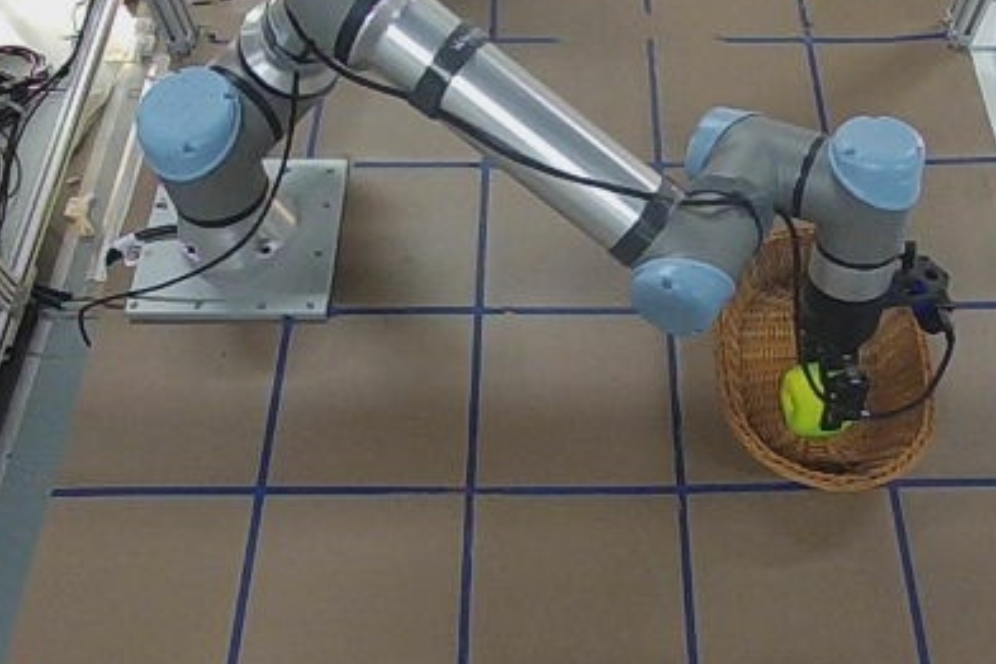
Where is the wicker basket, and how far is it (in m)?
(761, 333), 1.144 m
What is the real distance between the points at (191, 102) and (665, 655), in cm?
78.8
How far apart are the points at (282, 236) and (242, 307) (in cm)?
10.3
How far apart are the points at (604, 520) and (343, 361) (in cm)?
37.8
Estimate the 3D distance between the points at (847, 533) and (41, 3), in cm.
249.0
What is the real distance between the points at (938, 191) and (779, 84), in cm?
28.2
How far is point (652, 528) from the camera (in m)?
1.039
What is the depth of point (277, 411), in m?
1.117
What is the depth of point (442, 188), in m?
1.279
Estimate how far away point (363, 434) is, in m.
1.100
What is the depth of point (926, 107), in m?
1.350
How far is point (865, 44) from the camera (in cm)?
141.5
